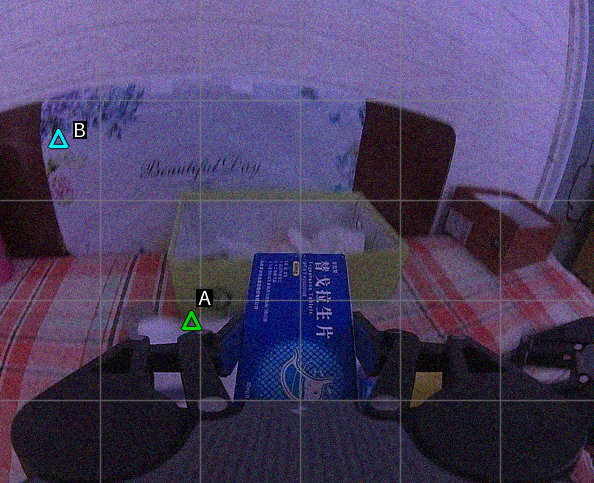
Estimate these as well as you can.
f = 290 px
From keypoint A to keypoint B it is 317 mm.
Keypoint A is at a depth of 321 mm.
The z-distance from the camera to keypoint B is 290 mm.
